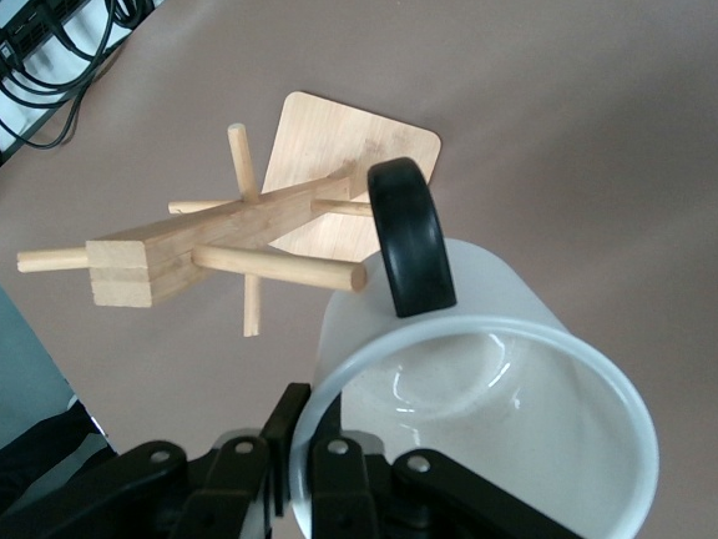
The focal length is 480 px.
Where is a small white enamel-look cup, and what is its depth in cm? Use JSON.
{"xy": [483, 382], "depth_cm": 20.4}
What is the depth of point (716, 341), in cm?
43.9
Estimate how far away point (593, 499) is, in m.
0.144
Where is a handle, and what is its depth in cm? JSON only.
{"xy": [405, 215], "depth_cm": 12.1}
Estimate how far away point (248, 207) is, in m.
0.260
